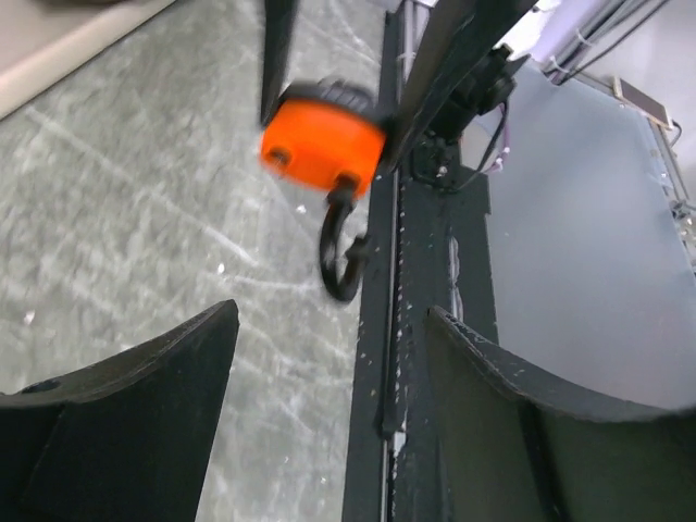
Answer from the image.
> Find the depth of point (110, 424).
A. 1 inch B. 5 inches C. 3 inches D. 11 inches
C.
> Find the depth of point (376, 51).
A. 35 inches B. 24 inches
B.
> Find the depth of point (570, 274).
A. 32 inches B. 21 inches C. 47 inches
B.
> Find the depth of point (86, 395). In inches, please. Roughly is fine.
3 inches
